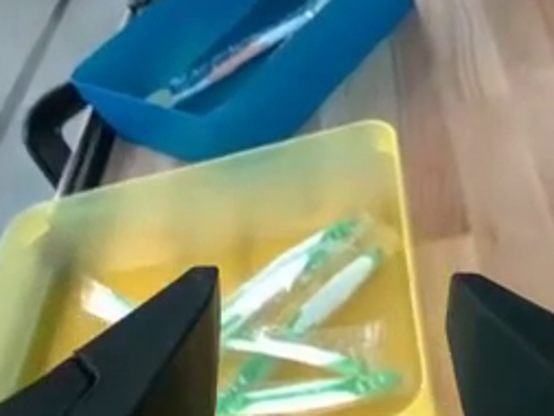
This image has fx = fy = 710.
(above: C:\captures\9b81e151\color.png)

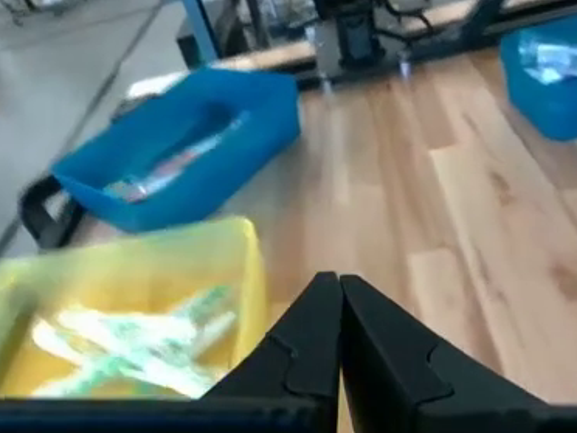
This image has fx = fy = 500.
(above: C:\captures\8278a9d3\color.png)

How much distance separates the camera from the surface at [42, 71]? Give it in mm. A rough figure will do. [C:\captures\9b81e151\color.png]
2834 millimetres
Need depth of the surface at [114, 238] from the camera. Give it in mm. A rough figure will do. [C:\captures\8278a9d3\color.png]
556 millimetres
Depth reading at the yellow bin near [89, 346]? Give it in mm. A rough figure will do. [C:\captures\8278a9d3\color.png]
415 millimetres
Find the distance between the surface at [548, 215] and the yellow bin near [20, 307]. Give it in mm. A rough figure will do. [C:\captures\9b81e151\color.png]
322 millimetres
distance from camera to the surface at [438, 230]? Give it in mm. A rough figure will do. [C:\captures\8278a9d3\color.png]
436 millimetres
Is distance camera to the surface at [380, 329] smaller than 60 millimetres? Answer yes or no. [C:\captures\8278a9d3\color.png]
No
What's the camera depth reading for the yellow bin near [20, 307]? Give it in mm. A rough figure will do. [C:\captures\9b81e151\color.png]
447 millimetres
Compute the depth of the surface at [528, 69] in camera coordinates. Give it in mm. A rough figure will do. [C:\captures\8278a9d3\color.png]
459 millimetres
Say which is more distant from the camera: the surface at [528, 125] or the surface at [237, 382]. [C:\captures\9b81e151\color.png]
The surface at [528, 125]
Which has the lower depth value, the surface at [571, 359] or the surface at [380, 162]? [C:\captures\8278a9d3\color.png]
The surface at [571, 359]
